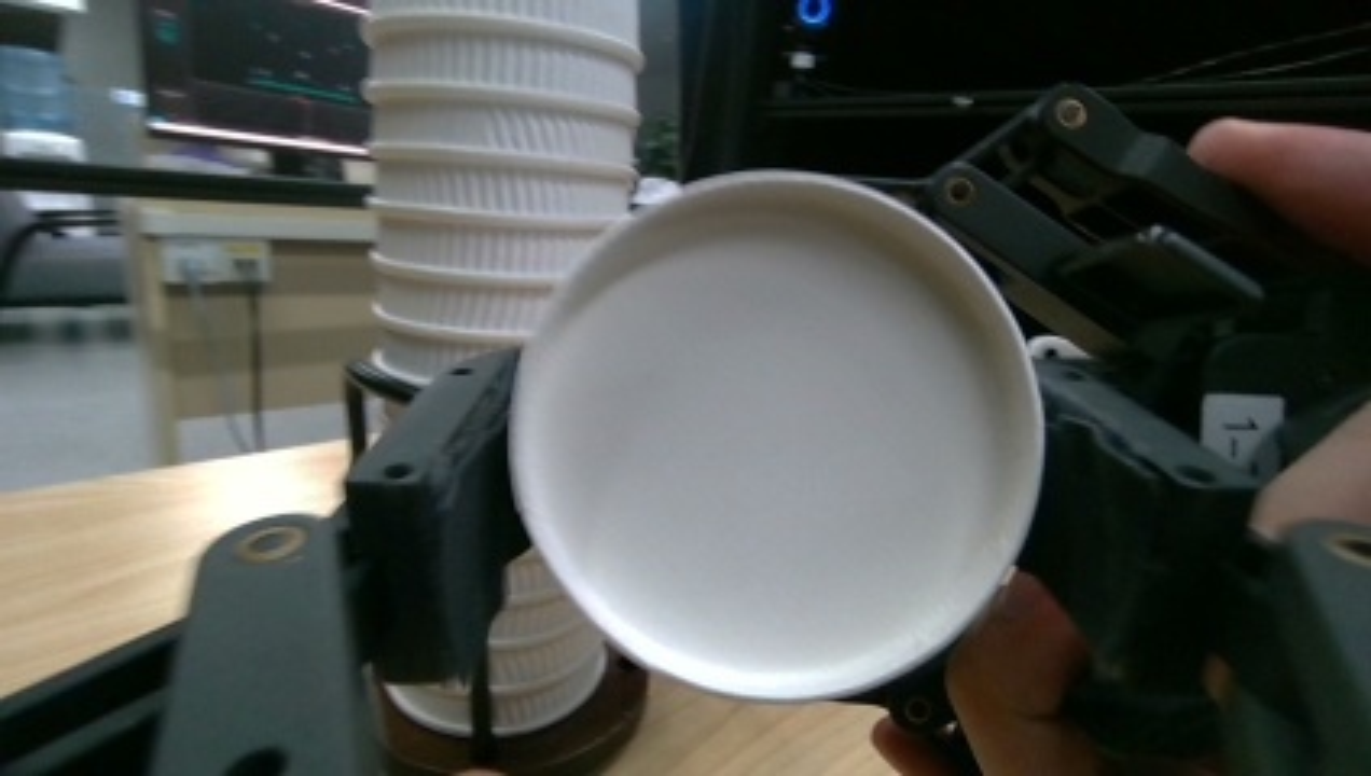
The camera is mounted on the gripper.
the cup at (777, 431) grasp width:
2.4 inches.
the cup at (777, 431) depth from viewpoint:
3.5 inches.
